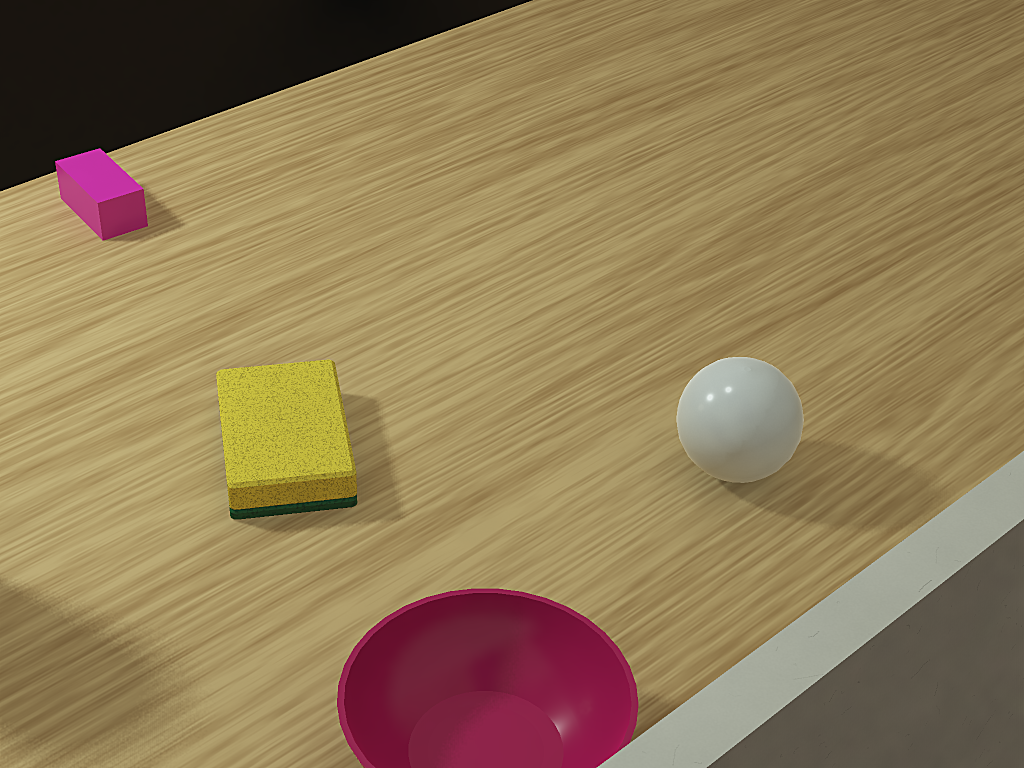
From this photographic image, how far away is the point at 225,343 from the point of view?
3.149 feet

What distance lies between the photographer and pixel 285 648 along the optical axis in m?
0.768

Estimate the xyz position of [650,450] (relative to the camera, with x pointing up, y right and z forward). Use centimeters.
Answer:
(-3.6, 7.6, 89.4)

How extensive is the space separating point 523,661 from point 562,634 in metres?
0.023

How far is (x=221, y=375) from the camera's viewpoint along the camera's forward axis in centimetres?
89.5

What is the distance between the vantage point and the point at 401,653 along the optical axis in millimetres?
736

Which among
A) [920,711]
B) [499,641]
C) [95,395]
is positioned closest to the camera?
[920,711]

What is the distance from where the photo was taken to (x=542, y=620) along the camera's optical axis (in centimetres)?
74.5

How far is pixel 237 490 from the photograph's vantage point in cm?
82.5

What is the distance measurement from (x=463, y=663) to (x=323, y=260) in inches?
14.42

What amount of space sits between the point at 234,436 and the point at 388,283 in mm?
198

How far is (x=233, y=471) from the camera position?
83.1 centimetres

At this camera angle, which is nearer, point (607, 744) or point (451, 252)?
point (607, 744)

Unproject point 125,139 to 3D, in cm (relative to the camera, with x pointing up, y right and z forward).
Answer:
(36.5, -57.8, 243.8)

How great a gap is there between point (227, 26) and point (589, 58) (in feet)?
5.302

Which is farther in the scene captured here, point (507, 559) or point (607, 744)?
point (507, 559)

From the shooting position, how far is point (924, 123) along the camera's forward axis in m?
1.209
